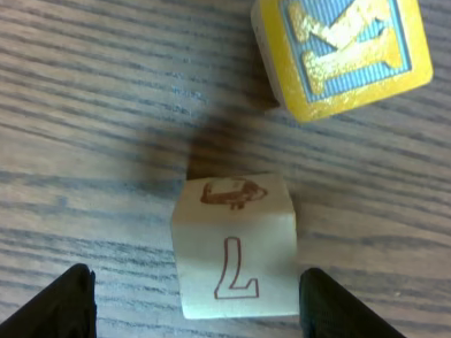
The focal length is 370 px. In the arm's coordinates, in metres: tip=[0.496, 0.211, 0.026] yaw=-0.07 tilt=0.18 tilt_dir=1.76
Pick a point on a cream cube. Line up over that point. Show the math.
Cream cube: at (234, 227)
Going straight down, the gripper lands at: (205, 286)
Offset right in the picture ≈ 0.007 m
Offset up in the picture ≈ 0.017 m
Picture right, in the arm's axes = (cos(yaw), sin(yaw)) = (cos(-0.07), sin(-0.07)) = (0.998, -0.070)
Picture up, in the arm's axes = (-sin(yaw), cos(yaw)) = (0.070, 0.998)
Move = offset right * picture right + offset up * picture up = 0.007 * (0.998, -0.070) + 0.017 * (0.070, 0.998) = (0.008, 0.016) m
New position = tip + move = (0.496, 0.211) + (0.008, 0.016) = (0.504, 0.227) m
Length of the move = sqrt(0.008^2 + 0.016^2) = 0.018 m
Lined up to begin with (within 0.02 m)? 0.018 < 0.02, so yes
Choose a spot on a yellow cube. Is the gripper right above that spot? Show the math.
Yellow cube: at (338, 25)
Going straight down, the gripper lands at: (205, 286)
Offset right in the picture ≈ 0.027 m
Offset up in the picture ≈ 0.063 m
Picture right, in the arm's axes = (cos(yaw), sin(yaw)) = (cos(-0.07), sin(-0.07)) = (0.998, -0.070)
Picture up, in the arm's axes = (-sin(yaw), cos(yaw)) = (0.070, 0.998)
Move = offset right * picture right + offset up * picture up = 0.027 * (0.998, -0.070) + 0.063 * (0.070, 0.998) = (0.031, 0.061) m
New position = tip + move = (0.496, 0.211) + (0.031, 0.061) = (0.527, 0.272) m
Length of the move = sqrt(0.031^2 + 0.061^2) = 0.068 m
Lined up (within 0.02 m)? 0.068 >= 0.02, so no
